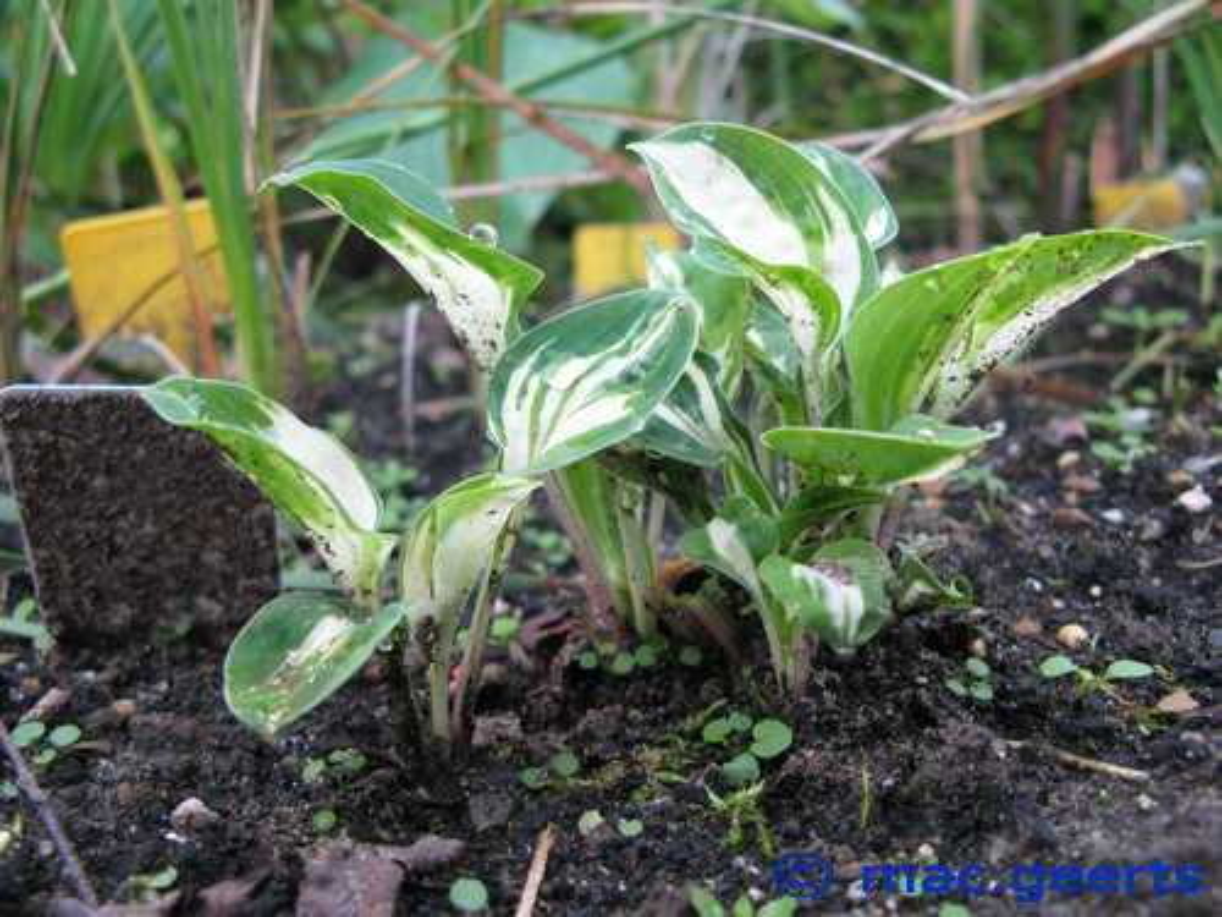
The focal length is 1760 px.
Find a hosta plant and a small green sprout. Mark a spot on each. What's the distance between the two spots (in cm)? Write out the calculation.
Hosta plant: at (653, 419), depth ≈ 27.3 cm
Small green sprout: at (1088, 676), depth ≈ 27.5 cm
Offset across the image ≈ 7.9 cm
Depth offset = 27.5 - 27.3 = 0.2 cm
Distance = √(offset across the image² + depth offset²) = √(7.9² + 0.2²) = 7.9 cm
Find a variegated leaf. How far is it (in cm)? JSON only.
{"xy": [971, 319], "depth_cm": 25.5}
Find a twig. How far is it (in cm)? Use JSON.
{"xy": [409, 377], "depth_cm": 39.5}
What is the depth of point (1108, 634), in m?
0.291
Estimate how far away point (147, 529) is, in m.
0.307
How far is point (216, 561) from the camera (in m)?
0.311
